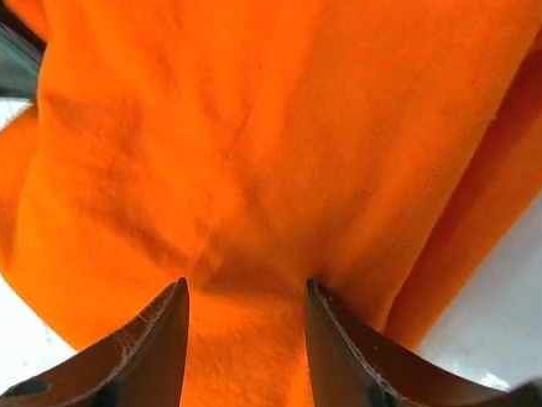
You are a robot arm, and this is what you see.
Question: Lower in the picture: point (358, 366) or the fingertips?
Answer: point (358, 366)

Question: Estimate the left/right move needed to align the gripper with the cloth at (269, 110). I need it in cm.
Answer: right by 0.7cm

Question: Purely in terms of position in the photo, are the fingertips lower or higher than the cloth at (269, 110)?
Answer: lower

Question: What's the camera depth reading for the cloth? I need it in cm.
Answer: 14.3cm

